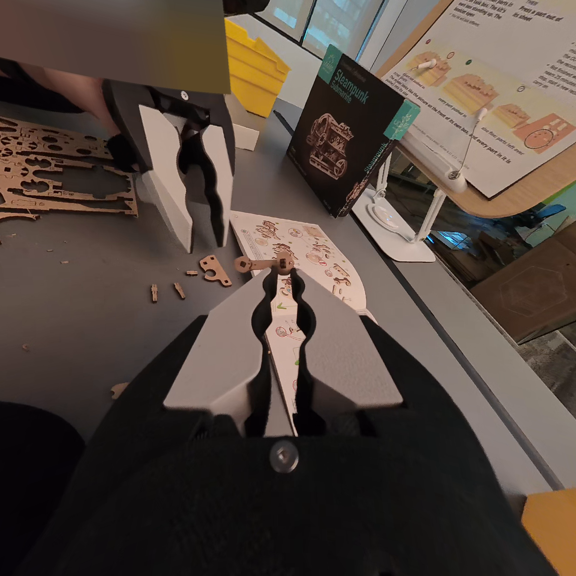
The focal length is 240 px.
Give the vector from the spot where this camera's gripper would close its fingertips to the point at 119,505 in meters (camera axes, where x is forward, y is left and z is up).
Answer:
(-0.110, 0.029, -0.052)

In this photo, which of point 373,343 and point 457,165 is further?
point 457,165

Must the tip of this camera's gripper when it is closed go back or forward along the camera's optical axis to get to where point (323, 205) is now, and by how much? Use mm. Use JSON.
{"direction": "forward", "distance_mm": 262}

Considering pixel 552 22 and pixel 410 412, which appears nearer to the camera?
pixel 410 412

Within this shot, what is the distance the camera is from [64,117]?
26.8 cm

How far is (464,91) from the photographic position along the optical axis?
0.322m

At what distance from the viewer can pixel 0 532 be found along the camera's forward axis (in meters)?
0.087

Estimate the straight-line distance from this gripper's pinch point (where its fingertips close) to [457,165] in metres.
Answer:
0.302

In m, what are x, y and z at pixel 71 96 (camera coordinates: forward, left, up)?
(0.173, 0.155, 0.138)

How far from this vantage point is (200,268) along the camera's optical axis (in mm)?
222

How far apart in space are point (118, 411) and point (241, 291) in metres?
0.060

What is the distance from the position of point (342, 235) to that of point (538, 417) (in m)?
0.347

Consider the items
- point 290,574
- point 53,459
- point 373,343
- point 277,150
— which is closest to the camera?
point 290,574

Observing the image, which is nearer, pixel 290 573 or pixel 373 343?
pixel 290 573

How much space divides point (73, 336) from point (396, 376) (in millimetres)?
181

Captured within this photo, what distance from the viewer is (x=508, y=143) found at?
0.283 meters

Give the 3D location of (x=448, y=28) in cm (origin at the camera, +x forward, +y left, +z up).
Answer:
(35.0, -23.2, 37.5)

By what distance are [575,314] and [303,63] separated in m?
3.325

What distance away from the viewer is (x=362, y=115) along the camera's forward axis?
0.333 m

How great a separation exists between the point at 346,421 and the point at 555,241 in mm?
2763

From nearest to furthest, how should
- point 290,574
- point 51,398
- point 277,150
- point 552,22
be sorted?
point 290,574
point 51,398
point 552,22
point 277,150

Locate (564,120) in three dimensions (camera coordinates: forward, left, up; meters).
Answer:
(0.257, -0.294, 0.178)

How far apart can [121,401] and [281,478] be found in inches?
1.86

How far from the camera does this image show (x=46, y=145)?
227mm

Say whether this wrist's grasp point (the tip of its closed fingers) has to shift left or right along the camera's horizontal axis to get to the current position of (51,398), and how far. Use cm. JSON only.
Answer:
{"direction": "left", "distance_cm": 12.3}

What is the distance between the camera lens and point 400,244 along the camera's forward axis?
448 mm

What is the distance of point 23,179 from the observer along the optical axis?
0.195 meters
